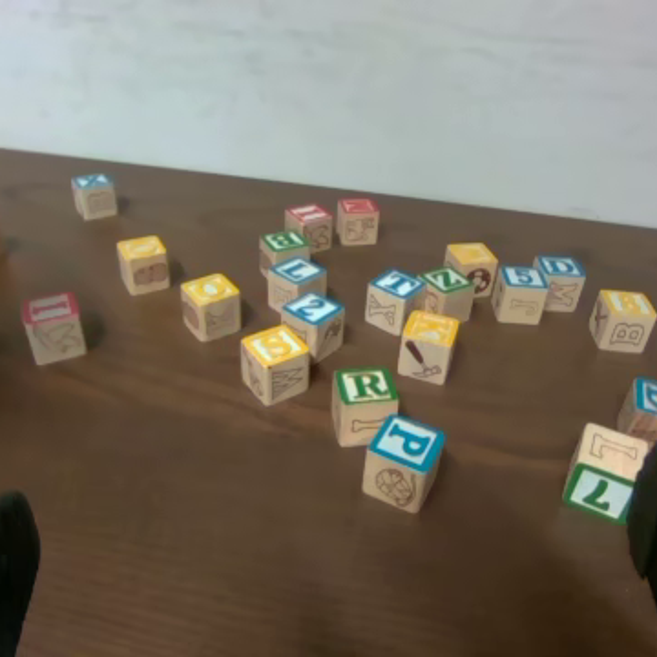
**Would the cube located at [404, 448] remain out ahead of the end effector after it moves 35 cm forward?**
No

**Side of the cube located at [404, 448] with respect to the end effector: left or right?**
Right

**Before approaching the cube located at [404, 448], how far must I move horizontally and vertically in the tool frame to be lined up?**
Right: 3.5 cm; down: 9.7 cm

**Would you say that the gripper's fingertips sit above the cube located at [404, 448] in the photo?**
No

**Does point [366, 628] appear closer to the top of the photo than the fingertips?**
No

